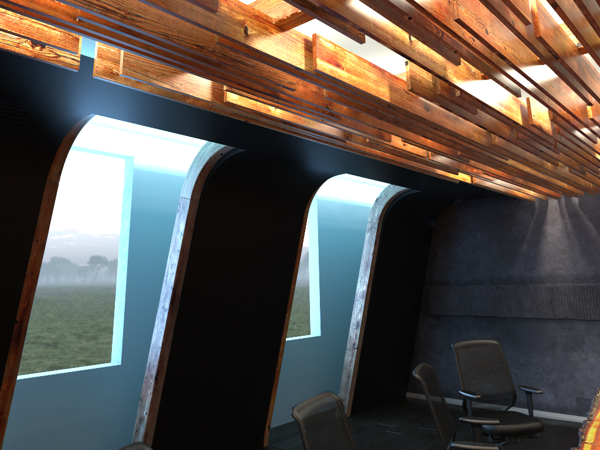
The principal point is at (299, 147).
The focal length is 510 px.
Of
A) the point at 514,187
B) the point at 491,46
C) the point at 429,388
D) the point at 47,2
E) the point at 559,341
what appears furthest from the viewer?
the point at 559,341

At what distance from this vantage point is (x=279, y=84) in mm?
2812

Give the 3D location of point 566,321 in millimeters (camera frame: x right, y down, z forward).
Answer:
(3653, 2374, 7033)

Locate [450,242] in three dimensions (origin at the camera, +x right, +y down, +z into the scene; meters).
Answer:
(2.44, 1.54, 8.33)

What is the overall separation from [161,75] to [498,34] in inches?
69.3

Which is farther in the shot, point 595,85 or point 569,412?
point 569,412

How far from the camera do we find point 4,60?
2745mm

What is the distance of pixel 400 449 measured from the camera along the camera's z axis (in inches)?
228

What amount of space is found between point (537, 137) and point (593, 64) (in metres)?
0.89

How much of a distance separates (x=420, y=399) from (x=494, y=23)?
7.32m

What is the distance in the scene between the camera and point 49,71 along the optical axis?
290 centimetres

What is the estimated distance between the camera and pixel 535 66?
9.62 ft

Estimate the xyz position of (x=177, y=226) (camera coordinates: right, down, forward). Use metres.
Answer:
(-1.19, 0.77, 5.01)

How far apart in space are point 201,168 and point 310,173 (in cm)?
131

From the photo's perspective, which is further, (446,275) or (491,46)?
(446,275)

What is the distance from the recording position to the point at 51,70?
2.89m

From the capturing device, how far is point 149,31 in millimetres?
2209

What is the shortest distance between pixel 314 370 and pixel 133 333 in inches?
122

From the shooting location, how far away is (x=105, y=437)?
16.8 feet

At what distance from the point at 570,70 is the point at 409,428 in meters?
5.59

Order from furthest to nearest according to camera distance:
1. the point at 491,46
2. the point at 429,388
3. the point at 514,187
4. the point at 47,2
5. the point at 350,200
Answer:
1. the point at 350,200
2. the point at 514,187
3. the point at 429,388
4. the point at 491,46
5. the point at 47,2

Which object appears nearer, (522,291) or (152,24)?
(152,24)

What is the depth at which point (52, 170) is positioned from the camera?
157 inches
